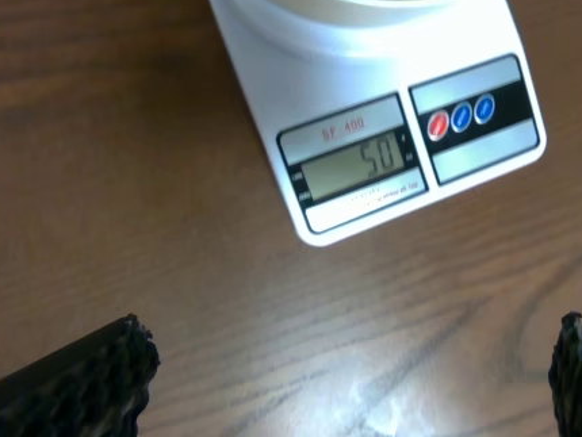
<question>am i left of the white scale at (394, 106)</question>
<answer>yes</answer>
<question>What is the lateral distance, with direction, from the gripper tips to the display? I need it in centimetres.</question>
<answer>right by 0.6</answer>
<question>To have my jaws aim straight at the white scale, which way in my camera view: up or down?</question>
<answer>up</answer>
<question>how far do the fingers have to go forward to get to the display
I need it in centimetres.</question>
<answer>14.0</answer>
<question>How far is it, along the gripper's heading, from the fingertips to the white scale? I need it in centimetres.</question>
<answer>15.4</answer>
